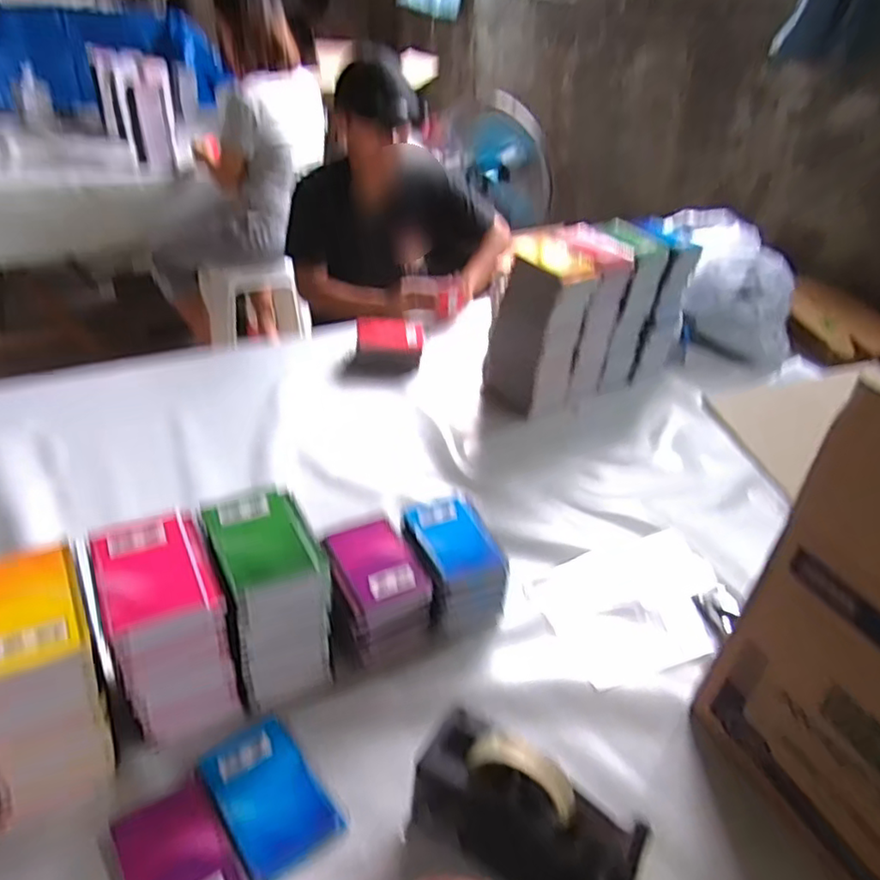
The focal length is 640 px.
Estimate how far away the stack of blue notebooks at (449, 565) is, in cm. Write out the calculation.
Edges: (440, 497), (481, 631)
Physical size ≈ 17.8 cm
Apparent size = √((481 − 440)² + (631 − 497)²) = 140 px
Depth = focal length × physical size / apparent size = 640 × 17.8 / 140 = 81.4 cm
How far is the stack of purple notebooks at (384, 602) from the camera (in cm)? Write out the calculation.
Edges: (376, 518), (375, 667)
Physical size ≈ 17.9 cm
Apparent size = √((376 − 375)² + (667 − 518)²) = 149 px
Depth = focal length × physical size / apparent size = 640 × 17.9 / 149 = 76.9 cm
